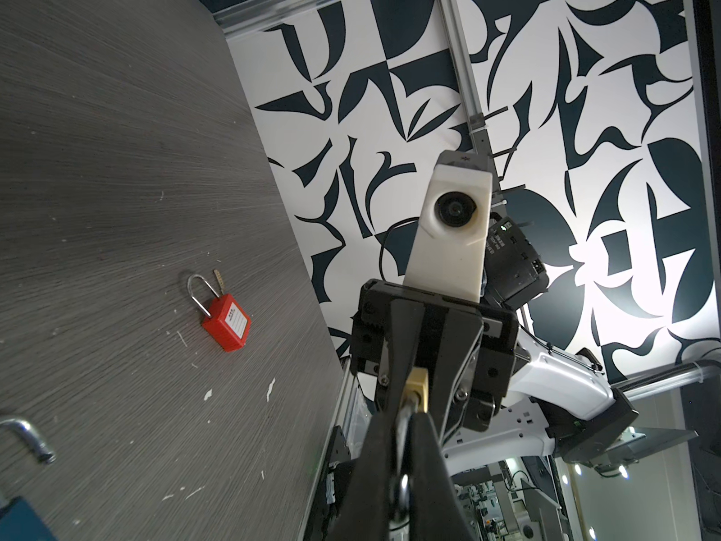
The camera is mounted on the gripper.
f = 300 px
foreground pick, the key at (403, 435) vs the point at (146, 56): The key at (403, 435).
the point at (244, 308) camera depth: 414 mm.
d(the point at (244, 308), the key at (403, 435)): 364 mm.
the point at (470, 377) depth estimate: 173 mm.
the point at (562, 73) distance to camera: 593 mm.
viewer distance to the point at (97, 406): 224 mm.
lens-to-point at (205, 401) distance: 310 mm.
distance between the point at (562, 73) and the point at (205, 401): 826 mm.
